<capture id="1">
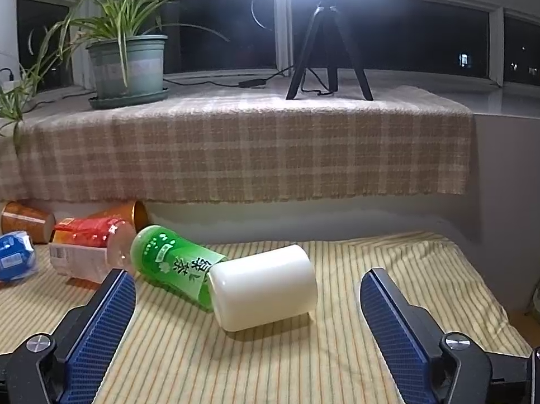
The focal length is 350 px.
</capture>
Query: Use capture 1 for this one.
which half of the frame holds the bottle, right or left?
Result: Left.
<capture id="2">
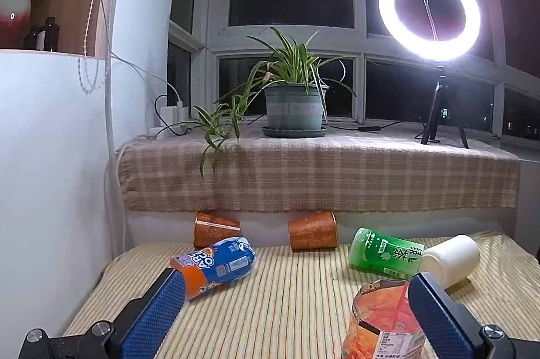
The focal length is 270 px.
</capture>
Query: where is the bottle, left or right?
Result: Right.
